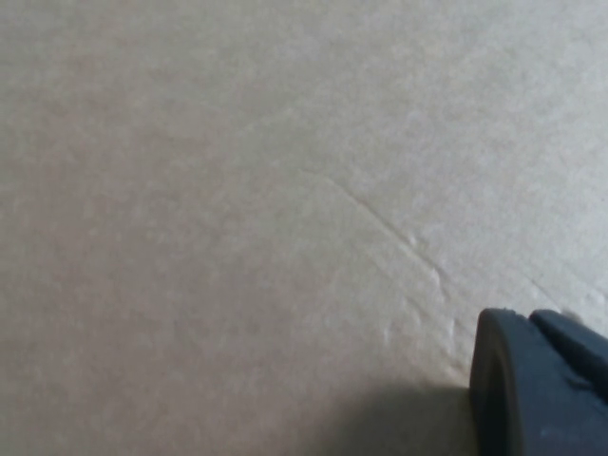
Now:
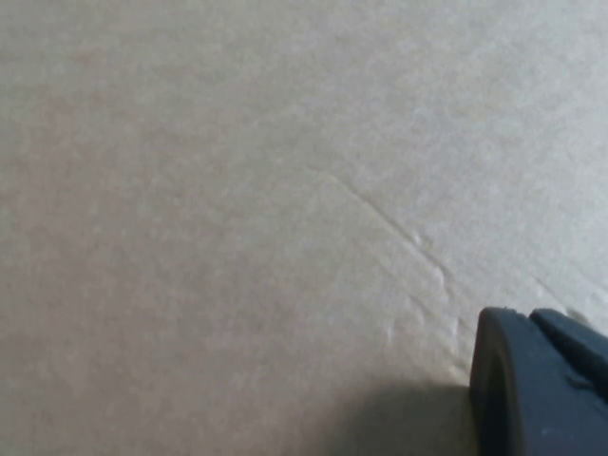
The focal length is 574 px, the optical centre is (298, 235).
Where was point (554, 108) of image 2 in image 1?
[545, 113]
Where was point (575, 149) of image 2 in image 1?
[567, 153]
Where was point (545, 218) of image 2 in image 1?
[539, 220]
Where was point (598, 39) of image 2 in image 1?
[588, 46]
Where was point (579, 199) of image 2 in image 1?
[571, 202]
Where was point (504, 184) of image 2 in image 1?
[498, 187]
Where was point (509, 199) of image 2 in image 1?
[503, 202]
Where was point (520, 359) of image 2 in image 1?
on the gripper
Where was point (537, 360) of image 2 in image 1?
on the gripper
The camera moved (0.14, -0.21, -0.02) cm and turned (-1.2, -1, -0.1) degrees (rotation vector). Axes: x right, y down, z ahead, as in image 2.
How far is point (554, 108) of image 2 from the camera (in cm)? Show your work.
Match in image 1: (545, 113)
Lens distortion: small
Without the rotation = (545, 113) rotated by (1.2, 1, 0.1) degrees = (558, 100)
Shift in y = 100 - 108 = -8 px, too small to triangulate
Depth by eye: about 15.9 cm
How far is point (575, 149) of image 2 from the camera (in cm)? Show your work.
Match in image 1: (567, 153)
Lens distortion: small
Without the rotation = (567, 153) rotated by (1.2, 1, 0.1) degrees = (580, 140)
Shift in y = 140 - 149 = -9 px, too small to triangulate
Depth by eye: about 15.2 cm
